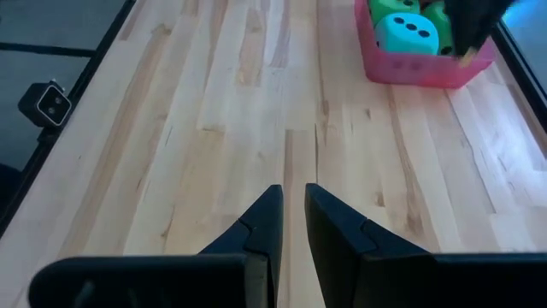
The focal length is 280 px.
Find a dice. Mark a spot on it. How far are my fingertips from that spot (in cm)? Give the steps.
Where the fingertips would meet: pixel (298, 199), depth ~ 10.9 cm
Dice: pixel (405, 31), depth ~ 41.4 cm
Forward = object depth - fingertip depth = 41.4 - 10.9 = 30.5 cm
Right of the fingertips ~ 19.0 cm
Down from the fingertips ~ -19.9 cm
Distance = sqrt(forward**2 + right**2 + down**2) = sqrt(30.5**2 + 19.0**2 + (-19.9)**2) = 41.1 cm
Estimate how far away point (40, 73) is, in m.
1.560
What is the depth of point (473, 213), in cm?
35.4
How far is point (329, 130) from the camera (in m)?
0.415
